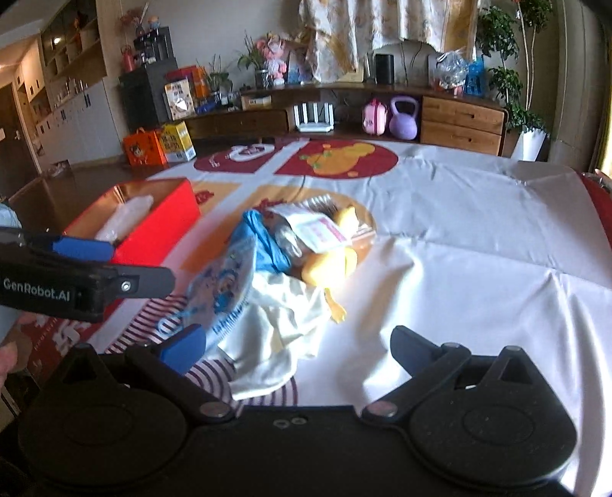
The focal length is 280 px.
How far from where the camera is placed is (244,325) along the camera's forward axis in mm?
223

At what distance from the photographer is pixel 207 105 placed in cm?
193.7

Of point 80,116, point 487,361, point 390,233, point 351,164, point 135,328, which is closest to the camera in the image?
point 487,361

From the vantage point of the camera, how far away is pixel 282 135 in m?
1.829

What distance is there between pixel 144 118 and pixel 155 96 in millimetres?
261

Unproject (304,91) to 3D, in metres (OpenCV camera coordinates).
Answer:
(0.032, -1.129, 1.656)

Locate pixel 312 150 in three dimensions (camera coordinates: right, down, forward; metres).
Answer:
(0.027, -0.241, 0.588)

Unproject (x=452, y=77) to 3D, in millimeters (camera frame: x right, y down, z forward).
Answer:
(889, -1072, 1230)

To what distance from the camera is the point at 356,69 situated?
1.521 m

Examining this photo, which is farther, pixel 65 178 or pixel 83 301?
pixel 65 178

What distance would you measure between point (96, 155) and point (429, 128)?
3458 millimetres

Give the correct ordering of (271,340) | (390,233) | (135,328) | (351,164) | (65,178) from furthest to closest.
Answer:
(65,178)
(351,164)
(390,233)
(135,328)
(271,340)

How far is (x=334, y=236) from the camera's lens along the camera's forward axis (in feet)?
0.913

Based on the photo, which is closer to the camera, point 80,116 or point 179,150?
point 179,150

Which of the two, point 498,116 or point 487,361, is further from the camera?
point 498,116

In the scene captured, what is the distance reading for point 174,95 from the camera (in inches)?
73.54

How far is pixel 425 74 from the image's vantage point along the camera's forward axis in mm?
1456

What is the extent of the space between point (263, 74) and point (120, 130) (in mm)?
1703

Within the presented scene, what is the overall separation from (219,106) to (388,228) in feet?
6.905

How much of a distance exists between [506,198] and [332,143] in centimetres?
39.5

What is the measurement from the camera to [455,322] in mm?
232

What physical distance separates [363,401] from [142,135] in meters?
2.581

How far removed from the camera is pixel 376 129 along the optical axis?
1.564m
